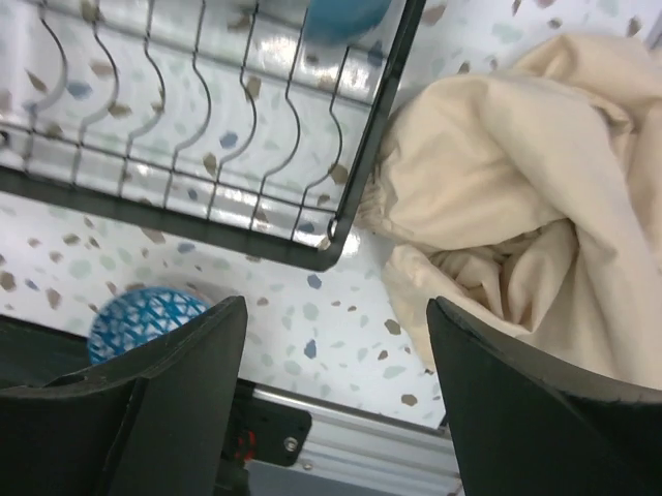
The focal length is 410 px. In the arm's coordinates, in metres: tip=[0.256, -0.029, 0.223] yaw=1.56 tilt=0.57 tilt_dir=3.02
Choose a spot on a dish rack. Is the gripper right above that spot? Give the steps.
Dish rack: pixel (189, 119)
Going straight down, the gripper lands at: (319, 198)
Offset right in the picture ~ -0.105 m
Offset up in the picture ~ 0.066 m
Picture right, in the arm's axes = (cos(yaw), sin(yaw)) = (cos(1.56), sin(1.56)) = (0.011, 1.000)
Picture up, in the arm's axes = (-sin(yaw), cos(yaw)) = (-1.000, 0.011)
Move = offset right * picture right + offset up * picture up = -0.105 * (0.011, 1.000) + 0.066 * (-1.000, 0.011) = (-0.067, -0.104) m
Goal = tip + move = (0.256, -0.029) + (-0.067, -0.104) = (0.189, -0.133) m
Distance to move = sqrt((-0.067)**2 + (-0.104)**2) = 0.124 m
Lined up (within 0.02 m)? 0.124 >= 0.02, so no
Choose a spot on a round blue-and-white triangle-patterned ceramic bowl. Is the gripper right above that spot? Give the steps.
Round blue-and-white triangle-patterned ceramic bowl: pixel (143, 314)
Going straight down, the gripper lands at: (319, 198)
Offset right in the picture ~ -0.154 m
Offset up in the picture ~ -0.096 m
Picture right, in the arm's axes = (cos(yaw), sin(yaw)) = (cos(1.56), sin(1.56)) = (0.011, 1.000)
Picture up, in the arm's axes = (-sin(yaw), cos(yaw)) = (-1.000, 0.011)
Move = offset right * picture right + offset up * picture up = -0.154 * (0.011, 1.000) + (-0.096) * (-1.000, 0.011) = (0.094, -0.155) m
Goal = tip + move = (0.256, -0.029) + (0.094, -0.155) = (0.350, -0.184) m
Distance to move = sqrt(0.094**2 + (-0.155)**2) = 0.181 m
Lined up (within 0.02 m)? 0.181 >= 0.02, so no
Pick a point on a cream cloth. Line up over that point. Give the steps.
Cream cloth: pixel (515, 186)
Going straight down, the gripper lands at: (319, 198)
Offset right in the picture ~ 0.140 m
Offset up in the picture ~ 0.021 m
Picture right, in the arm's axes = (cos(yaw), sin(yaw)) = (cos(1.56), sin(1.56)) = (0.011, 1.000)
Picture up, in the arm's axes = (-sin(yaw), cos(yaw)) = (-1.000, 0.011)
Move = offset right * picture right + offset up * picture up = 0.140 * (0.011, 1.000) + 0.021 * (-1.000, 0.011) = (-0.019, 0.140) m
Goal = tip + move = (0.256, -0.029) + (-0.019, 0.140) = (0.237, 0.111) m
Distance to move = sqrt((-0.019)**2 + 0.140**2) = 0.141 m
Lined up before the move (within 0.02 m)? 0.141 >= 0.02, so no
